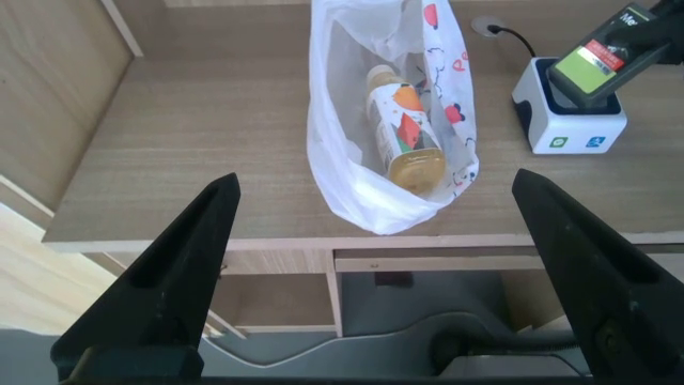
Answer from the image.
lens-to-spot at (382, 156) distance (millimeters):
415
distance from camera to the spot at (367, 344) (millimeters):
1006
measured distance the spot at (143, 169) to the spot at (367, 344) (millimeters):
788
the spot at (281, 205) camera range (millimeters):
415
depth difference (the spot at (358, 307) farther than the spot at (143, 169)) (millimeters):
615
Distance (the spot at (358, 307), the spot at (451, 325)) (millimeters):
275
